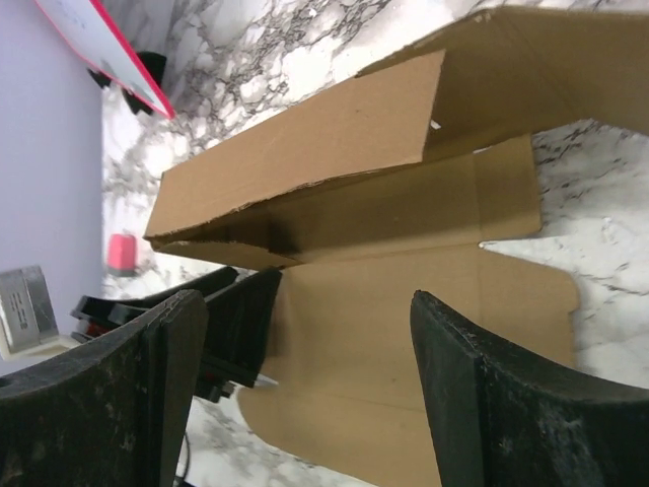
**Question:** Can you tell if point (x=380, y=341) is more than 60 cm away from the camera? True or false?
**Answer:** False.

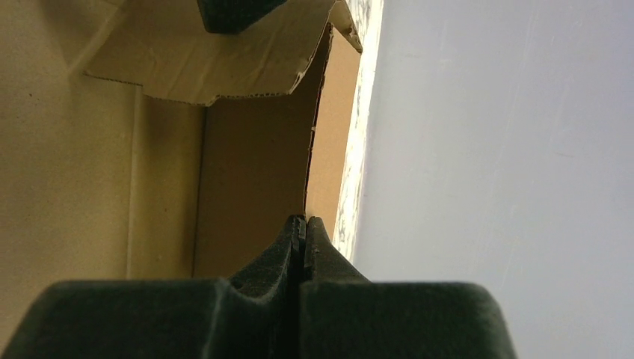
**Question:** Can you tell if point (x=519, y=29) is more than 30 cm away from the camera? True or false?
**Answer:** True.

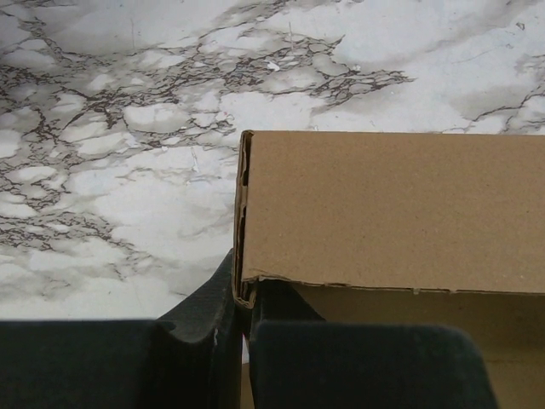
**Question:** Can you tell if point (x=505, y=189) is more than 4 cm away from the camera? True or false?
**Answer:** True.

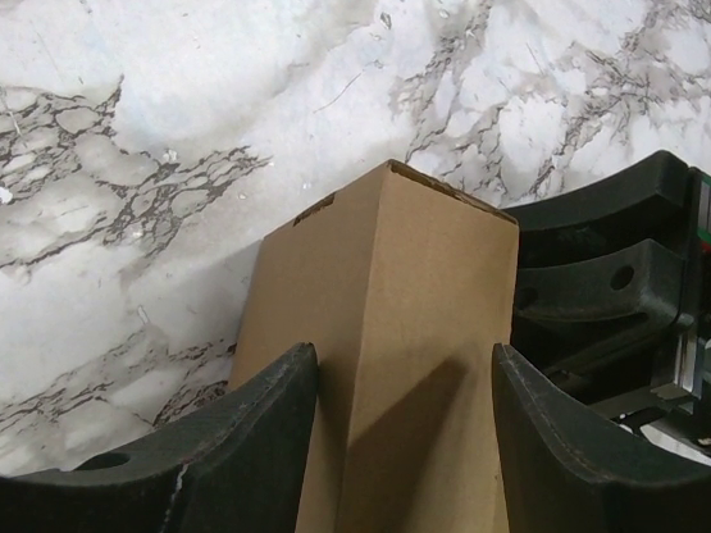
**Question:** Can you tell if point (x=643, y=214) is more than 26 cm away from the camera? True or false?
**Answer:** False.

